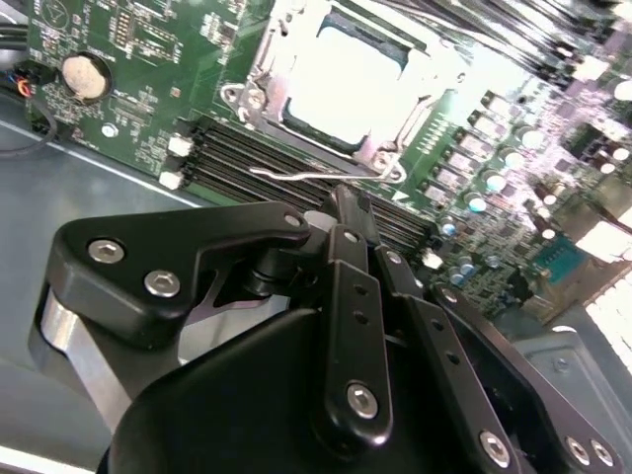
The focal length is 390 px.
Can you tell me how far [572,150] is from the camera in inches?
7.62

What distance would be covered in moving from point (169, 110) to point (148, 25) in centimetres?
3.9

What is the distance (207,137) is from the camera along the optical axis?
200 mm

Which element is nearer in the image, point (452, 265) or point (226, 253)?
point (226, 253)

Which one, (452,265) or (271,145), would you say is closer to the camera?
(271,145)

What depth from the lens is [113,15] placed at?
0.573 ft

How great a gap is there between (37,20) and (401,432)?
22.4 cm

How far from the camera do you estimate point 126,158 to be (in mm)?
214

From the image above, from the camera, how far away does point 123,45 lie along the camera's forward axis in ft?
0.60

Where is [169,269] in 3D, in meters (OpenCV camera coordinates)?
(-0.028, 0.007, 0.075)

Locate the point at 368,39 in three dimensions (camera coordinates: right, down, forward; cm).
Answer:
(2.3, -8.4, 16.8)

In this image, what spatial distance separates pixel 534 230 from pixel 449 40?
0.389 feet

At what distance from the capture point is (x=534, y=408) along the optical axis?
3.40 inches

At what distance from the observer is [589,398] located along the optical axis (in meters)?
0.17

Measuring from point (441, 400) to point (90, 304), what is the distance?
0.216 feet

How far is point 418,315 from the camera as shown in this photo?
3.69 inches

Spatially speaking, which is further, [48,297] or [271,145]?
[271,145]

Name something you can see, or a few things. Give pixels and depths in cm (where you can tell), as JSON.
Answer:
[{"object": "cpu cover", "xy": [265, 94], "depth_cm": 18.5}, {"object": "thin wire locking lever", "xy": [291, 178]}]
